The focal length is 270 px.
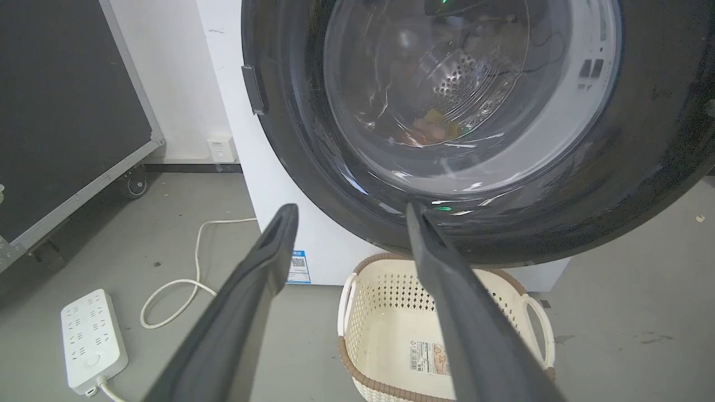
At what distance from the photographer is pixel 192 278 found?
69.3 cm

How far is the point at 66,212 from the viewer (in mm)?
703

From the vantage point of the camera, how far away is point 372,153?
1.449 feet

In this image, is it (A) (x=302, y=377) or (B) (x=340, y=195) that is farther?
(A) (x=302, y=377)

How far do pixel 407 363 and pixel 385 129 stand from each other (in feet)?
1.404

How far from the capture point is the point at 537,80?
1.197 feet

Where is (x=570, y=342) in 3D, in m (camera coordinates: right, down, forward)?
(0.429, 0.295, 0.524)

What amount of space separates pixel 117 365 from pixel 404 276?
590mm

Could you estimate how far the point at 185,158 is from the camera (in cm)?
111.7

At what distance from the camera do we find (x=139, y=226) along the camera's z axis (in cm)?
87.5

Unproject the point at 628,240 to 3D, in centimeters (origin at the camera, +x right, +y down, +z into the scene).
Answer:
(76.2, 12.7, 72.5)

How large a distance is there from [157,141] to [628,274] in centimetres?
154.5

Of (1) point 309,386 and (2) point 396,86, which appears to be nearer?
(2) point 396,86

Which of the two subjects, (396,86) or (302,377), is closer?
(396,86)

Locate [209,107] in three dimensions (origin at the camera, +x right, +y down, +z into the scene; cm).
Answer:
(-53.1, -31.9, 98.2)

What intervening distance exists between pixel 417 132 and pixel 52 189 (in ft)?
3.011

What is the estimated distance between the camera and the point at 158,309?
62.4cm

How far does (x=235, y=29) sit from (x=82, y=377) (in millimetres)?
674

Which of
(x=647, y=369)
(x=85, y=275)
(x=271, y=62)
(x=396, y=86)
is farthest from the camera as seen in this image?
(x=85, y=275)

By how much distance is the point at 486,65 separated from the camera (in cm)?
37.1

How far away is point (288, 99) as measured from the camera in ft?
1.184

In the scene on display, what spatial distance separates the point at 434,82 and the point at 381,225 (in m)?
0.228

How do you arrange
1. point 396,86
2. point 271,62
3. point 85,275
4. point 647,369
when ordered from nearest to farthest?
point 271,62 → point 396,86 → point 647,369 → point 85,275
